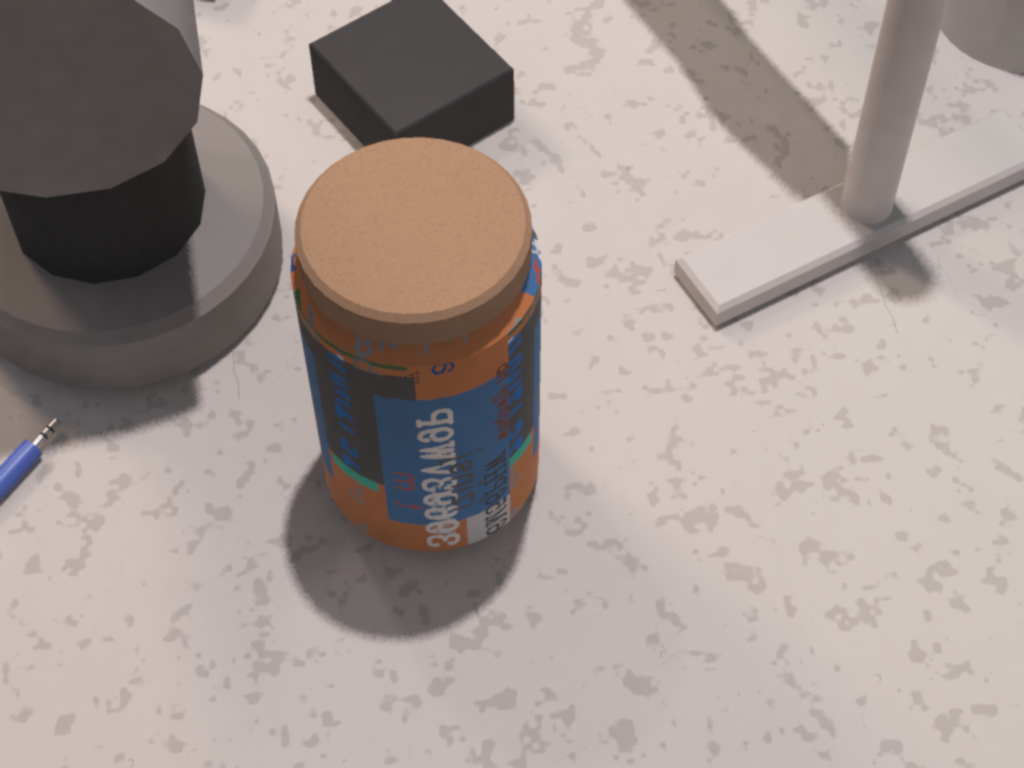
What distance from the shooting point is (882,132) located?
2.176ft

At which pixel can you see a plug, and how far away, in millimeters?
[23,458], 653 millimeters

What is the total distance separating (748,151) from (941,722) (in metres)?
0.257

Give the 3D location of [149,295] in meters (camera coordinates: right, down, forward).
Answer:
(-0.133, -0.033, 0.660)

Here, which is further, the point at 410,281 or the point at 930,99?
the point at 930,99

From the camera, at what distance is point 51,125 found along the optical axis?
570 mm

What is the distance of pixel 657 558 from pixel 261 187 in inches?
8.18

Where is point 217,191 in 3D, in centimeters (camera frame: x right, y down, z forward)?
(-11.3, -7.4, 68.8)

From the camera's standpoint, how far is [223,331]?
2.219ft

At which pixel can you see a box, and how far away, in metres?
[412,75], 0.726 metres

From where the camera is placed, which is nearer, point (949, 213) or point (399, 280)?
point (399, 280)

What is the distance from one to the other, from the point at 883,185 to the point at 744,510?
0.140 metres

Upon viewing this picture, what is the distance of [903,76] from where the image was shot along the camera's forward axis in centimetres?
63.8

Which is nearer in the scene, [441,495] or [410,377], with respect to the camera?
[410,377]

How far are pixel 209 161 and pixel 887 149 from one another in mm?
259

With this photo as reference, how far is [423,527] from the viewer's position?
0.619 metres

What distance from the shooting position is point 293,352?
0.688 metres

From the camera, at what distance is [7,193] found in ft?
2.091

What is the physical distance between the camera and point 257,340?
0.691 metres
